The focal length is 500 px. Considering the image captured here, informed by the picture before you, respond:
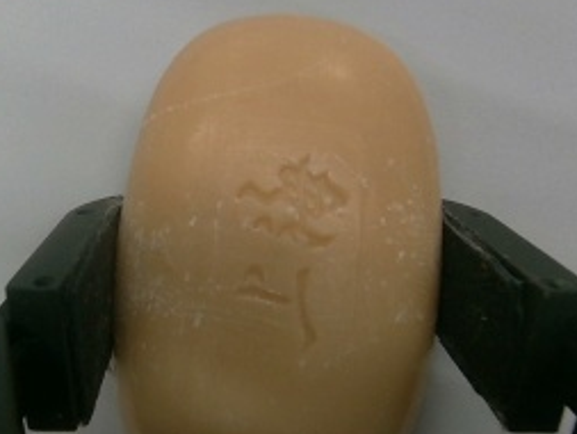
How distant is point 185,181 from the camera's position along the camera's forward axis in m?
0.074

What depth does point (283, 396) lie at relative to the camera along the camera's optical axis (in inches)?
2.87

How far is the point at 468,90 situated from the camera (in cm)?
10.9

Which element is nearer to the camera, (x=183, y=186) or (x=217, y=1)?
(x=183, y=186)

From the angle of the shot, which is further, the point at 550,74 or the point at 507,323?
the point at 550,74

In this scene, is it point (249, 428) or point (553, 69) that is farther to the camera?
point (553, 69)

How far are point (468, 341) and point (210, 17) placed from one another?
8.1 cm

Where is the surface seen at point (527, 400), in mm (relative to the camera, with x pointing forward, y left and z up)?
(73, -33, -26)

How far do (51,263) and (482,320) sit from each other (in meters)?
0.064

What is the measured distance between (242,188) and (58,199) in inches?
1.95

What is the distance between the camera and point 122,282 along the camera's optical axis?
7.9 cm

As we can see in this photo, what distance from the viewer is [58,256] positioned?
0.068 metres

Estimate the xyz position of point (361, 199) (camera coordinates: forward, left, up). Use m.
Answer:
(0.075, -0.011, 0.003)

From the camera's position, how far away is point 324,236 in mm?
73

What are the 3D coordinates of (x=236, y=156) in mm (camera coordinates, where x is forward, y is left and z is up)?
(74, 8, 9)

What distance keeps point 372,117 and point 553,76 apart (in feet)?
0.178

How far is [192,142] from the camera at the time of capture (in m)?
0.075

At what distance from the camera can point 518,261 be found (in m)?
0.075

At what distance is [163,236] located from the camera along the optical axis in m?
0.074

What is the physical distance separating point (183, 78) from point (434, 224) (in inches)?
1.88

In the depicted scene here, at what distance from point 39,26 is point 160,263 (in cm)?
6.6
